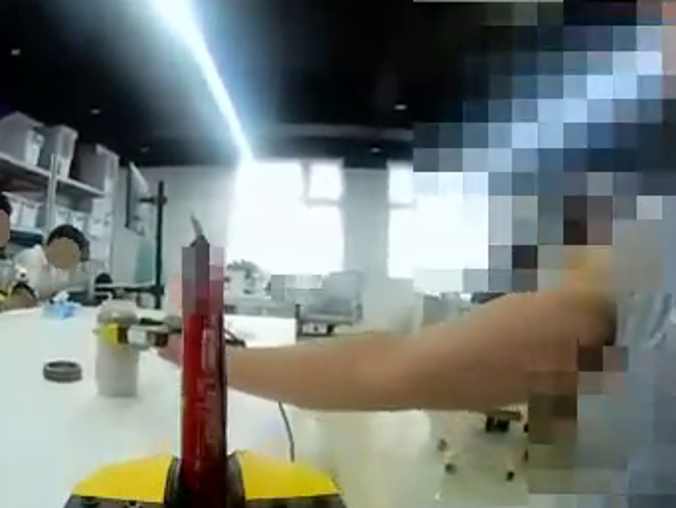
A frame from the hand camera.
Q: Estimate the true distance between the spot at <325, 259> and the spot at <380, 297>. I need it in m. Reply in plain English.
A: About 0.76 metres apart.
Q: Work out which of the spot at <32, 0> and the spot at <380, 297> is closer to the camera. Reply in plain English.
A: Looks like the spot at <32, 0>.
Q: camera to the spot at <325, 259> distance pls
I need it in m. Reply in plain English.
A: I'd say 4.72 metres.
